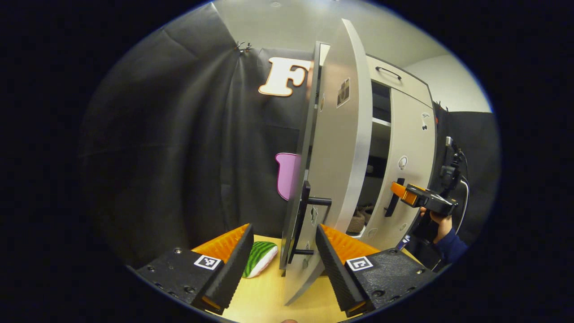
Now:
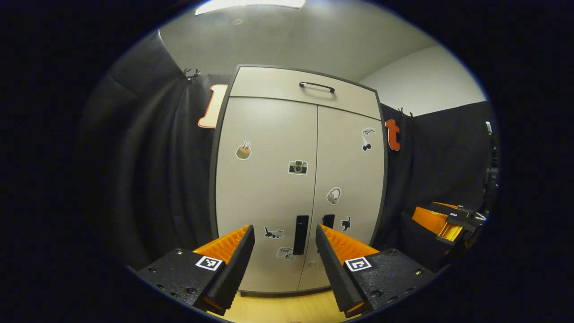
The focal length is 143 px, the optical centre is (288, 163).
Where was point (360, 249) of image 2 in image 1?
on the gripper
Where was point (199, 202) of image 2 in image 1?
[250, 170]
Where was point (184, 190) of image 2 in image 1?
[234, 157]
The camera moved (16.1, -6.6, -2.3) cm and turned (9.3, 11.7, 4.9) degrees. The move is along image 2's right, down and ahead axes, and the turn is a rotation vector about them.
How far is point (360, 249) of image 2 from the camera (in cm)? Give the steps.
Same point in image 1: it moves with the camera, so can't triangulate
Depth by eye ~ 8.5 cm
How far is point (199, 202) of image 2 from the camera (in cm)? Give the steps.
Same point in image 1: (250, 170)
Lens distortion: too large to triangulate
Depth by eye ~ 62.9 cm
